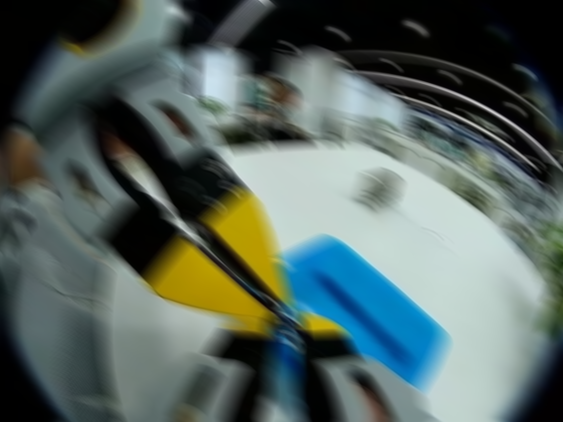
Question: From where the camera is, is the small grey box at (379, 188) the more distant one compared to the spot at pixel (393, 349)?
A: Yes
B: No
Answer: A: Yes

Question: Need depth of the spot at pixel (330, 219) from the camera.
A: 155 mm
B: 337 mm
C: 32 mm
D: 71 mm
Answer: B: 337 mm

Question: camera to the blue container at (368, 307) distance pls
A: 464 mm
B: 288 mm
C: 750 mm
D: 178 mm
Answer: D: 178 mm

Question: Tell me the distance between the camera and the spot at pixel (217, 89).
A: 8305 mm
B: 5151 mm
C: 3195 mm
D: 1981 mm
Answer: C: 3195 mm

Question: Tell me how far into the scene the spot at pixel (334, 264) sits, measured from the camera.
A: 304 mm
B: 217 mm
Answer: B: 217 mm

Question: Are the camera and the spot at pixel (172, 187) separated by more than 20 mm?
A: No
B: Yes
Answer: B: Yes

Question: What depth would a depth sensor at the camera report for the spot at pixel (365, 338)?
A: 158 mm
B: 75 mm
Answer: A: 158 mm

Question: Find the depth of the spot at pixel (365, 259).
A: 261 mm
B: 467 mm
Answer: A: 261 mm

